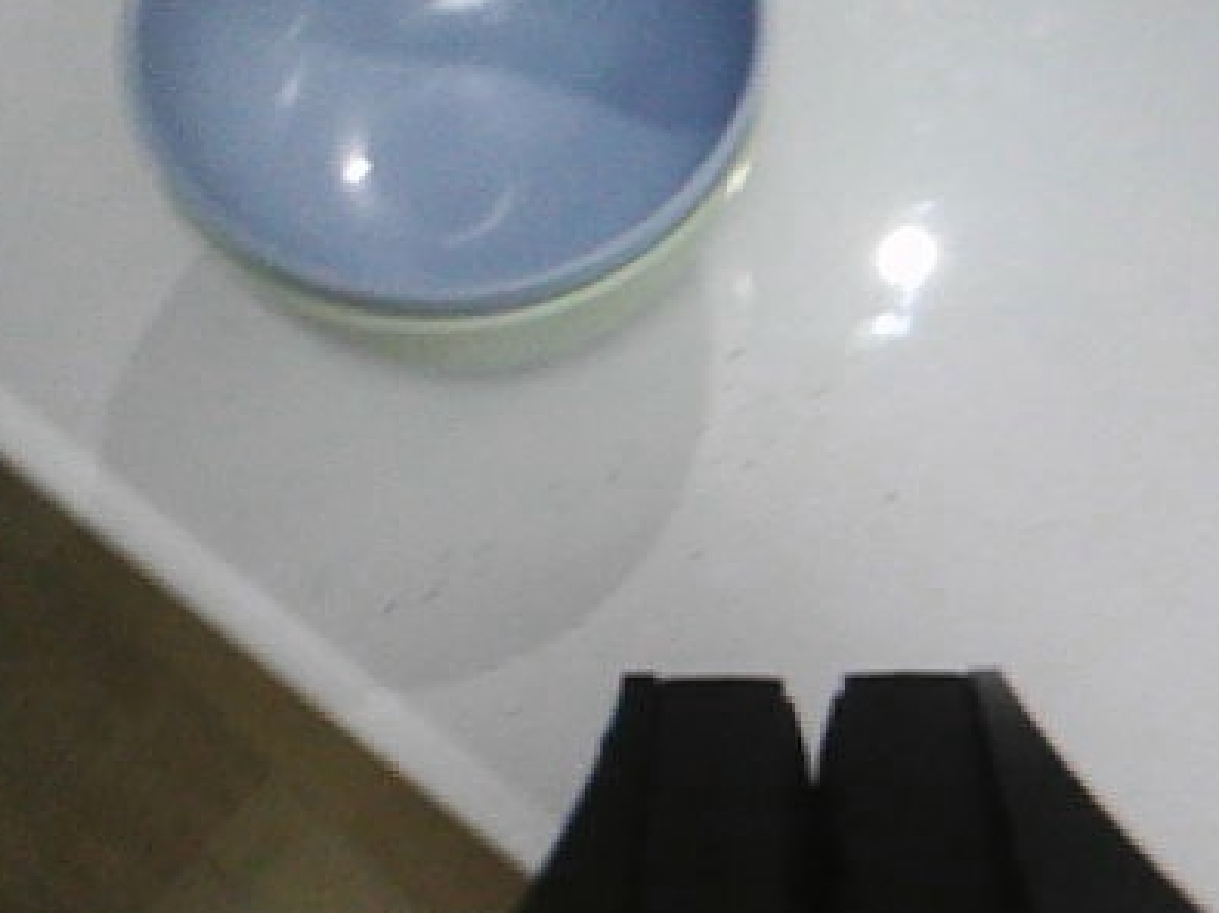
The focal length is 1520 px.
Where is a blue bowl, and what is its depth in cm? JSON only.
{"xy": [447, 13], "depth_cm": 38.3}
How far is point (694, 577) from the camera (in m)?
0.347
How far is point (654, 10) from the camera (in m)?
0.374
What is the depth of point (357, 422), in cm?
36.1
